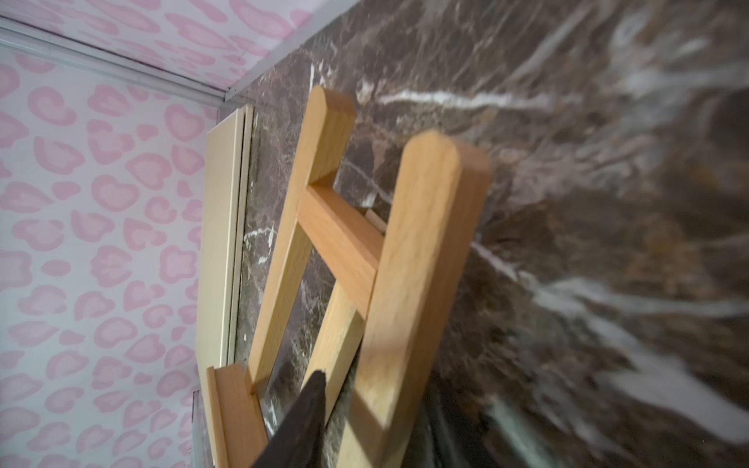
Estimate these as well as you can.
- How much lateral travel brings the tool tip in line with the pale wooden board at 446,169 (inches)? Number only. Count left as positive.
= -0.6
